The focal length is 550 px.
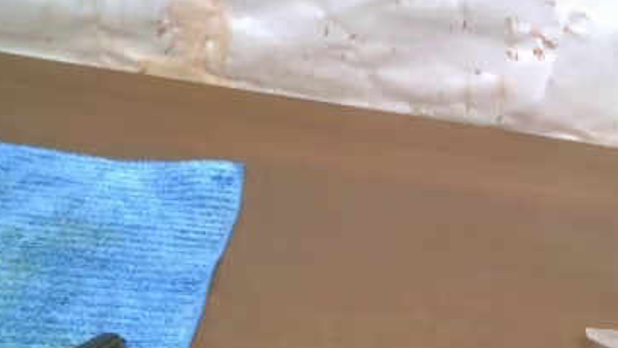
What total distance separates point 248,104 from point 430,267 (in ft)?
0.915

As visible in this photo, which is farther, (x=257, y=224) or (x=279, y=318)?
(x=257, y=224)

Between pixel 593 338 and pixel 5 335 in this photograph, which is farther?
pixel 593 338

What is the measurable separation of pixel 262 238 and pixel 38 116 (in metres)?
0.242

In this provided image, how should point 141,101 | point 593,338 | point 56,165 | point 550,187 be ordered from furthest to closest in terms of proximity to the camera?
1. point 141,101
2. point 550,187
3. point 56,165
4. point 593,338

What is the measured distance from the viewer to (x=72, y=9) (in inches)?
23.07

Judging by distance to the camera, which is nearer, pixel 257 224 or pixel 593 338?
pixel 593 338

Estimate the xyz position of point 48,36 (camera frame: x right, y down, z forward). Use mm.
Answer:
(-263, -141, 600)

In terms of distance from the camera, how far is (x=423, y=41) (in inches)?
23.02

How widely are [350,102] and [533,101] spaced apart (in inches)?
8.38

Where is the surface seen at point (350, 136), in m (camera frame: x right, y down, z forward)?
(0.043, -0.037, 0.552)

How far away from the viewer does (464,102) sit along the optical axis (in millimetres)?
614

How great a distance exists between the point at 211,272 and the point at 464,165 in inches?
11.12

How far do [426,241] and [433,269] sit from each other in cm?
3.0

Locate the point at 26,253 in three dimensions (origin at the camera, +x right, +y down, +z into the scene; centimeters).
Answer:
(-16.8, 4.8, 35.6)

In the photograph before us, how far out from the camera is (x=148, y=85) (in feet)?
1.920

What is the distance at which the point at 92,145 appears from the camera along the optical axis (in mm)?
476

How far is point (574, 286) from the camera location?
1.288 ft

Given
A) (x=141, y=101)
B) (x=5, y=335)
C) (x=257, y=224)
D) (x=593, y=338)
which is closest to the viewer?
(x=5, y=335)

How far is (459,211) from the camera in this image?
45.8 centimetres

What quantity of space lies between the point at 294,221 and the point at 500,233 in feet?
0.553

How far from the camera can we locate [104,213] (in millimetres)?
397

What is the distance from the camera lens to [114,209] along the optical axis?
40.2cm
